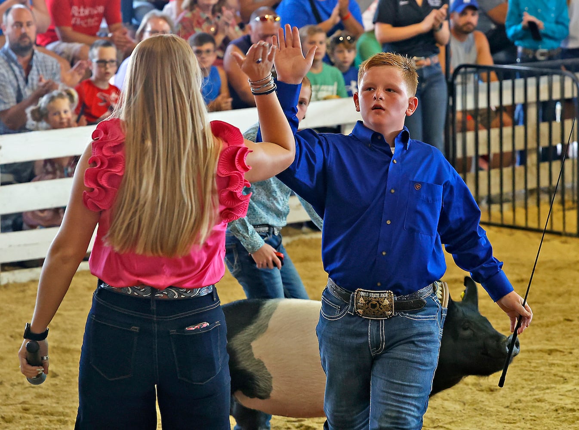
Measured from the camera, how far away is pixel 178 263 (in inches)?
148

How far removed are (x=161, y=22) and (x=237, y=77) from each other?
1041 mm

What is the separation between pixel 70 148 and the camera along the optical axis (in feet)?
40.7

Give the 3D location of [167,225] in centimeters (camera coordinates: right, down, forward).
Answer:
(-32, 3, 366)

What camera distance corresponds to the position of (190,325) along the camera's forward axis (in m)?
3.78

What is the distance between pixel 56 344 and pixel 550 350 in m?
3.22

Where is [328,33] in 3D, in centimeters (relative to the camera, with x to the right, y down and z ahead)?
(40, -185, 1439)

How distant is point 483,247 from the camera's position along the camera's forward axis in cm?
465

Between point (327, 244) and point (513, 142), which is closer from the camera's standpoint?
point (327, 244)

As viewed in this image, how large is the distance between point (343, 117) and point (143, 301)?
1051cm

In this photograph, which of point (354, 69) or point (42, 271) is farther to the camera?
point (354, 69)

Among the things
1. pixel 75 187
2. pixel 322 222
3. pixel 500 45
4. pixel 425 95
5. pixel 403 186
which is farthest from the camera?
pixel 500 45

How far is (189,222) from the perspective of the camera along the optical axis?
368 cm

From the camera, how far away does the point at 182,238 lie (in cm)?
368

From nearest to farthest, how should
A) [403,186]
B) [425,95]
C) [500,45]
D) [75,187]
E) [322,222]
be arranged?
[75,187] < [403,186] < [322,222] < [425,95] < [500,45]

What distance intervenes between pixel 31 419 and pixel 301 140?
3368mm

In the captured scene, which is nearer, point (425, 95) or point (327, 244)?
point (327, 244)

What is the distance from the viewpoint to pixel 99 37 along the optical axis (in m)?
12.9

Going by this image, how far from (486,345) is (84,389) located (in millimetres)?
2192

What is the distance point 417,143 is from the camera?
4645 millimetres

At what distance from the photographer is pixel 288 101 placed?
13.8ft

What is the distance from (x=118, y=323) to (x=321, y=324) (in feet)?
3.14

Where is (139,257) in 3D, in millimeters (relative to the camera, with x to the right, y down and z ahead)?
(-397, 113, 3730)
